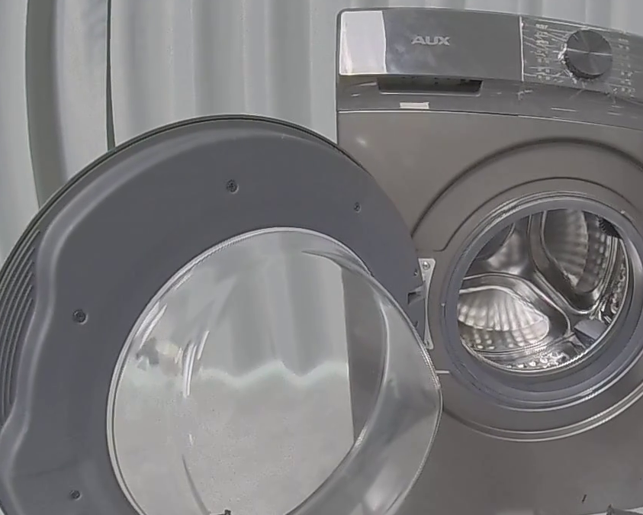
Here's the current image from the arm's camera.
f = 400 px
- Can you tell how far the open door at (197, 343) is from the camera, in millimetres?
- 271 mm
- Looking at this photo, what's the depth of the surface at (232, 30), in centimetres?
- 98.6 cm
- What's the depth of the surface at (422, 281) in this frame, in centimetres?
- 46.3 cm
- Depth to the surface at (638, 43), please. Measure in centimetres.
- 36.5 cm
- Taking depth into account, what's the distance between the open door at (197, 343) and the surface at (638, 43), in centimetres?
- 57.8 cm
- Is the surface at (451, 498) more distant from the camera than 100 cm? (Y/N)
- N
